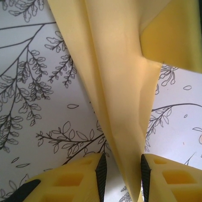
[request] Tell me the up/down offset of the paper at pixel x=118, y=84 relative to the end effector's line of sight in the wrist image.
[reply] Up by 4 cm.
